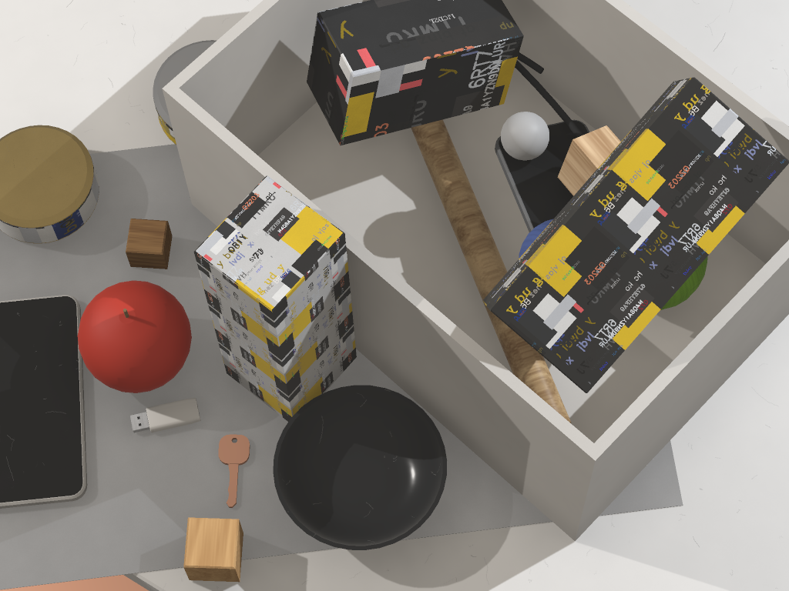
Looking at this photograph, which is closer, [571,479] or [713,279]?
[571,479]

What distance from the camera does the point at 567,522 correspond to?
125.7 cm

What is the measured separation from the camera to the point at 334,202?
54.39 inches

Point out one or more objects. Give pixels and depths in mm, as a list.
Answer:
- bowl [360,467]: 1295 mm
- ball [525,135]: 1274 mm

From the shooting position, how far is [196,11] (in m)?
1.46

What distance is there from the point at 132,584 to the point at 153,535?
818 mm

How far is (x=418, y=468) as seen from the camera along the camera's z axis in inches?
50.73

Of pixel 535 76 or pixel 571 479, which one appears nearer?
pixel 571 479

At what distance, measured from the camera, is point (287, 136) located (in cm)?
140.5

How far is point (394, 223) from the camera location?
137.3cm

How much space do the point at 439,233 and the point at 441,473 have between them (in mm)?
197

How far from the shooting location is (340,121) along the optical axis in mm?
1291

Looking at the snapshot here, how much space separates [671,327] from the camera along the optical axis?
133.6 centimetres

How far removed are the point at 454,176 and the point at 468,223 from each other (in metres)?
0.04

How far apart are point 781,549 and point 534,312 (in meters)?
0.28

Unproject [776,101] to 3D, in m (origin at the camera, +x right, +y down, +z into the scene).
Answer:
(0.291, -0.148, 1.414)

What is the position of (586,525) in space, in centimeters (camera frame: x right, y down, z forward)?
(13.1, 15.7, 126.7)

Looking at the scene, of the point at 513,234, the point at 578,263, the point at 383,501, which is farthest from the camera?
the point at 513,234
